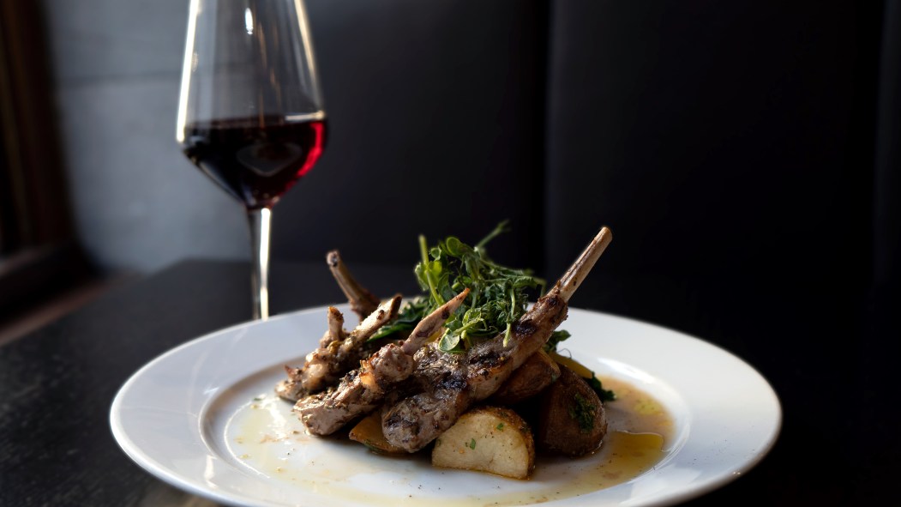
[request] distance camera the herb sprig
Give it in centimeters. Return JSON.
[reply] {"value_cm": 55.3}
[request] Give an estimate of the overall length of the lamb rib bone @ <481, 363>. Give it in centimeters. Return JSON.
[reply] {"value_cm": 12.5}
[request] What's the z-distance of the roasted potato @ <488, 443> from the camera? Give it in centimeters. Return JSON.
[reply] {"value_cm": 50.0}
